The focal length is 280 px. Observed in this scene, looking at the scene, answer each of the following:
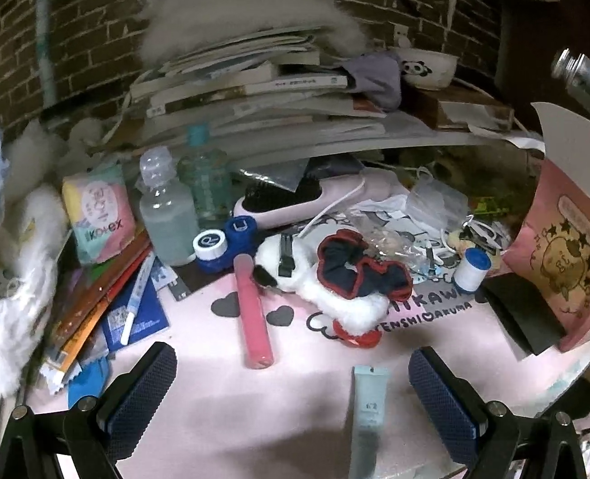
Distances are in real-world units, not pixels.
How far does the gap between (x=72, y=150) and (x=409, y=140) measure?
1.540 ft

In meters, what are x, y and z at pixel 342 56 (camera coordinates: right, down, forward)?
(0.077, -0.297, 0.374)

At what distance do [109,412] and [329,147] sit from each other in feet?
0.999

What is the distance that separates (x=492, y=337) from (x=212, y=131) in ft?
1.143

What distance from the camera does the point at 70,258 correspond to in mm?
221

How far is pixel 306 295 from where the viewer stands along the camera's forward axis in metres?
0.200

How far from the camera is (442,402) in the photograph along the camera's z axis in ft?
0.235

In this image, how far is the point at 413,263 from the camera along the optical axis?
248 mm

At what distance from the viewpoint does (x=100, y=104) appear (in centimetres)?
46.9

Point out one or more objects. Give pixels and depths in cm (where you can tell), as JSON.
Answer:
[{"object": "cluttered pink table", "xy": [181, 411], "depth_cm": 14.4}, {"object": "pale-blue tube", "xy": [368, 416], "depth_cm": 13.5}, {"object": "pink paper bag", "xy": [580, 253]}]

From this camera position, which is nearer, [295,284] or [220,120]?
[295,284]

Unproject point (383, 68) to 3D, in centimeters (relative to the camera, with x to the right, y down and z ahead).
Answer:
(12.3, -24.2, 32.3)

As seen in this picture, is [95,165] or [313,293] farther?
[95,165]

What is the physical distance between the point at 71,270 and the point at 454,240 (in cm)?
40.2

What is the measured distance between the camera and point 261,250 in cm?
22.7

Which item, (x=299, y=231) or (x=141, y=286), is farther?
(x=299, y=231)

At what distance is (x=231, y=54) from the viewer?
0.269 meters

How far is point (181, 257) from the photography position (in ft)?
0.787
